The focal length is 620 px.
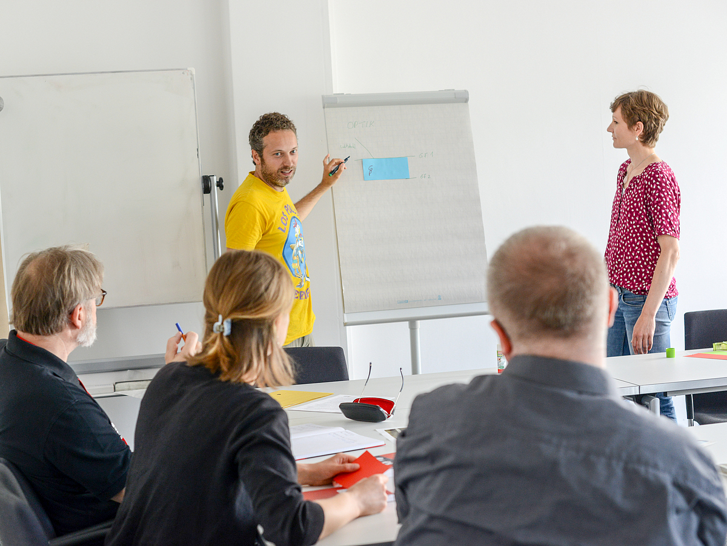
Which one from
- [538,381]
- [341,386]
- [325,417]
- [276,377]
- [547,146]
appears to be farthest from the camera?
[547,146]

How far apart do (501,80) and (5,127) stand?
2.73 m

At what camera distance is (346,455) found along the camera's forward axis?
1406 mm

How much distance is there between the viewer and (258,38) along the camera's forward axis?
3.32 m

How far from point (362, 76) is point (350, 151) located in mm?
617

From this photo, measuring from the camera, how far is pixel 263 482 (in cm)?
105

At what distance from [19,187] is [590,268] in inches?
122

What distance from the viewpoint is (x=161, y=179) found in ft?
10.5

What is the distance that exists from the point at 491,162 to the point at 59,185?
7.90ft

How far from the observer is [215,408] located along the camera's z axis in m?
1.13

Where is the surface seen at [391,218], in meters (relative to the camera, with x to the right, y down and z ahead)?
(0.15, -0.29, 3.28)

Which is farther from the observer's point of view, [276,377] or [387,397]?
[387,397]

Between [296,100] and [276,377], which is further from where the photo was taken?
[296,100]

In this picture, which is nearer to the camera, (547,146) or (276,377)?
(276,377)

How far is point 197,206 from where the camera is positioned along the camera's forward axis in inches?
127

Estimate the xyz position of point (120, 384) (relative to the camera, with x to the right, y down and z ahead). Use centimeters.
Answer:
(-120, 55, 307)

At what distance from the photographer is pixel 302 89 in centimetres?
335

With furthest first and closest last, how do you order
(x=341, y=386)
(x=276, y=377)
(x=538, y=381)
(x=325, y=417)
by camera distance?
(x=341, y=386) > (x=325, y=417) > (x=276, y=377) > (x=538, y=381)

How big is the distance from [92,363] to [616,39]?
3601 millimetres

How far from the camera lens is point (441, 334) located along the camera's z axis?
3746 millimetres

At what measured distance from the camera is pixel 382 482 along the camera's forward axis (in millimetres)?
1235

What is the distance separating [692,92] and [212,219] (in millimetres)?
3101

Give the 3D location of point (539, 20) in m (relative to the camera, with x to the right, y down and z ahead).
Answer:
(1.08, -1.55, 3.80)
